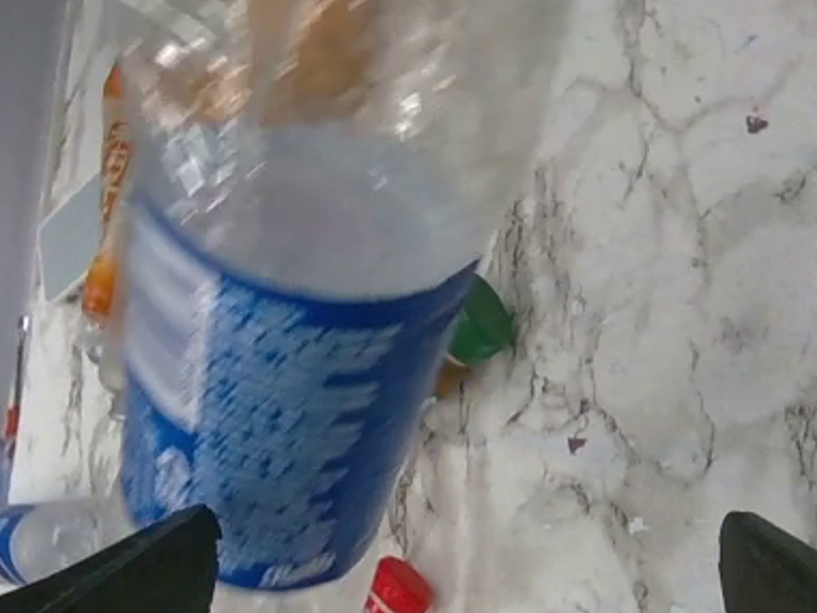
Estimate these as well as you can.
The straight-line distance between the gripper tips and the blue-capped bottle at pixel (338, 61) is 79 millimetres.
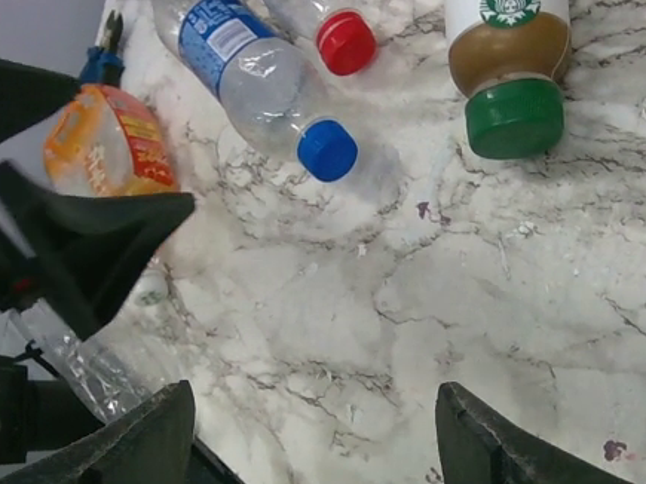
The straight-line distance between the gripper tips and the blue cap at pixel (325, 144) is 197 millimetres.
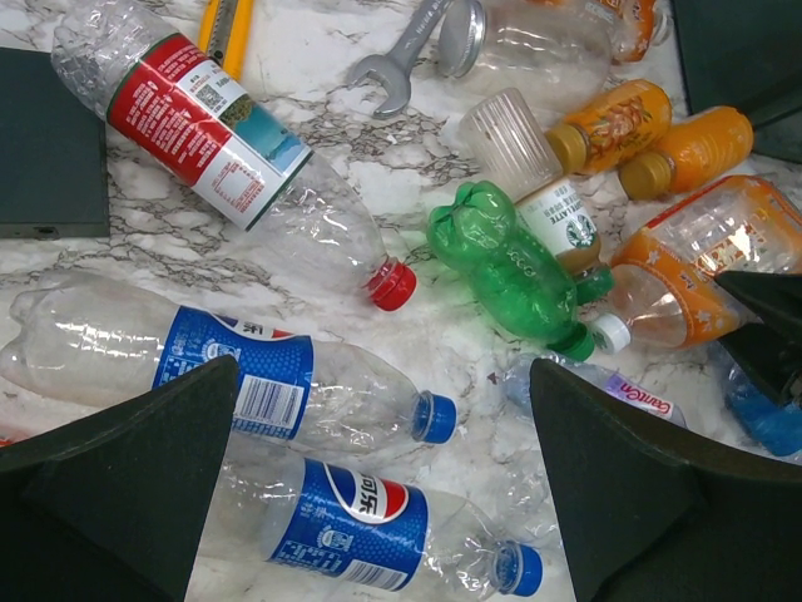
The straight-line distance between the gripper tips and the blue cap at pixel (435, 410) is 156 millimetres.
